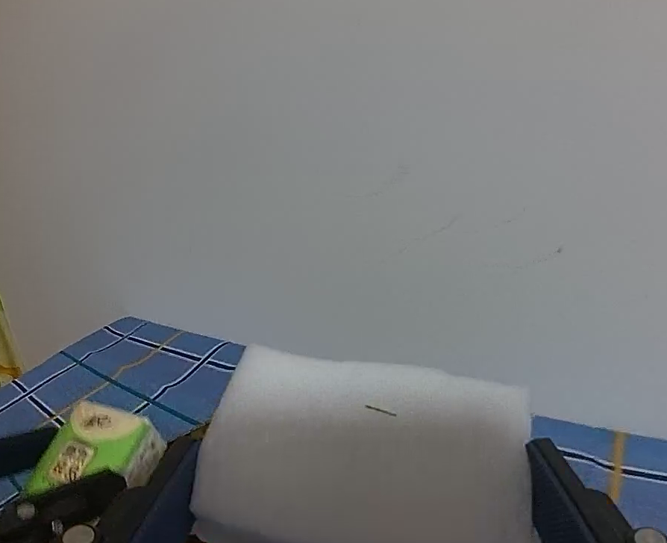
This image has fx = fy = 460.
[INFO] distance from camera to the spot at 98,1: 46.3cm.
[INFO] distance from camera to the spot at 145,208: 53.5cm.
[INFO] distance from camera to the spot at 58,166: 64.0cm.
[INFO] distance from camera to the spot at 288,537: 10.6cm.
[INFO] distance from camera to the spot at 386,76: 31.4cm.
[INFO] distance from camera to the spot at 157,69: 44.6cm.
